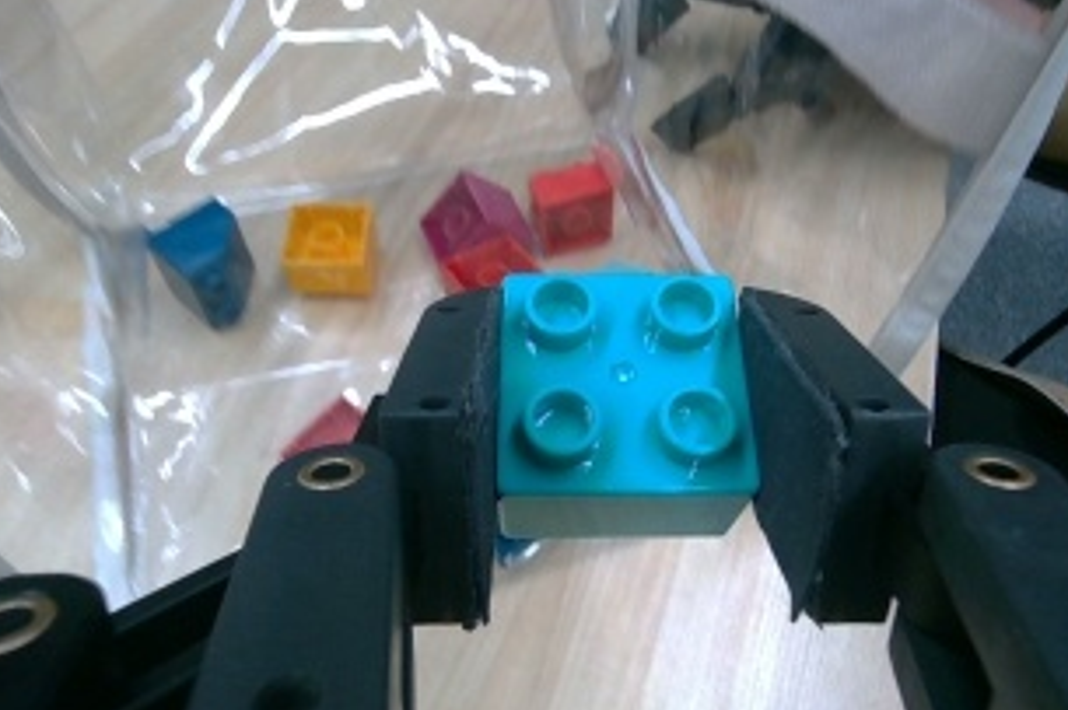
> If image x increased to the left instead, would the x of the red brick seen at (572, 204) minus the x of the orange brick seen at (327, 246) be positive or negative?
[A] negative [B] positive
A
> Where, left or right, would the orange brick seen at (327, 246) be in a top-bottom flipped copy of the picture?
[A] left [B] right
A
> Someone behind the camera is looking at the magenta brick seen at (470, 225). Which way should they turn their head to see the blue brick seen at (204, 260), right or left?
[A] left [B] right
A
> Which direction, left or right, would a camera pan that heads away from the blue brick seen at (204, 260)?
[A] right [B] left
A
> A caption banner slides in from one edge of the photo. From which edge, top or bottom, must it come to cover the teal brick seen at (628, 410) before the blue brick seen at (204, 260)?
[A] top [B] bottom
B
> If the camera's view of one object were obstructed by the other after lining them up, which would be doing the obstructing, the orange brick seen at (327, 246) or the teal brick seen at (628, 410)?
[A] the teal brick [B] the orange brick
A
